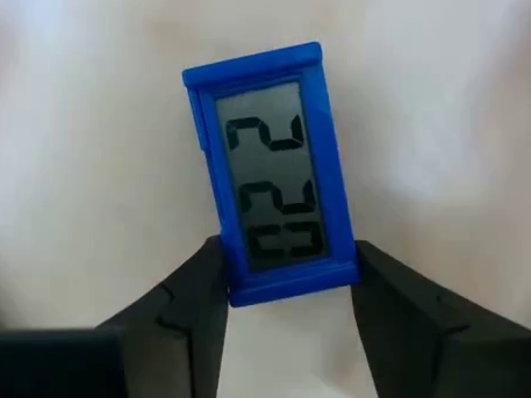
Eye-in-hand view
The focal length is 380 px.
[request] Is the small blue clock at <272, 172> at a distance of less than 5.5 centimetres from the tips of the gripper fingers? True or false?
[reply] true
